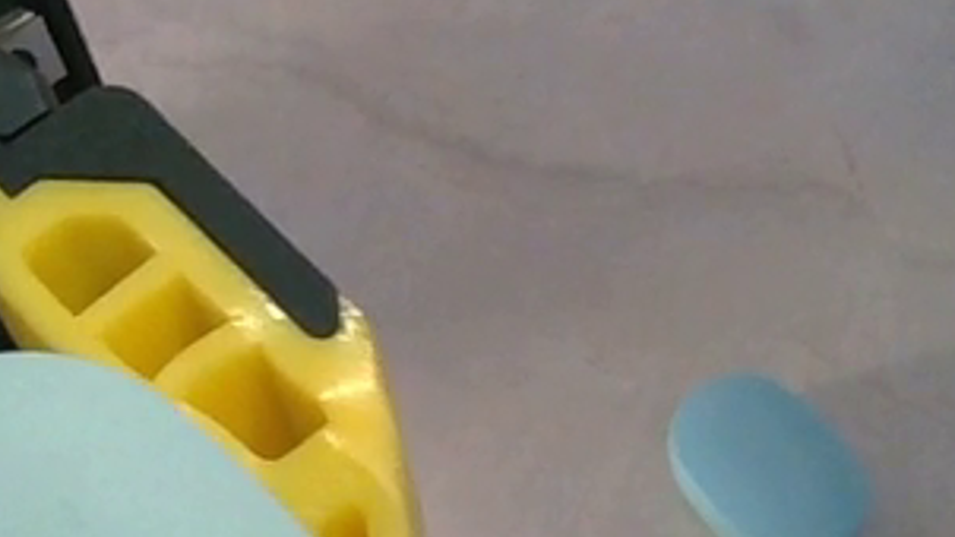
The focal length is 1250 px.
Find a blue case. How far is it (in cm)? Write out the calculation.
Pixel: (770, 472)
Edge pixels: (712, 531), (824, 419)
Apparent span = √((824 - 712)² + (531 - 419)²) = 158 px
Physical span ≈ 4.5 cm
Distance = focal length · physical span / apparent span = 1250 · 4.5 / 158 = 35.6 cm
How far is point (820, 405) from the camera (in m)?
0.376
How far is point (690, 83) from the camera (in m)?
0.454
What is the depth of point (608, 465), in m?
0.381
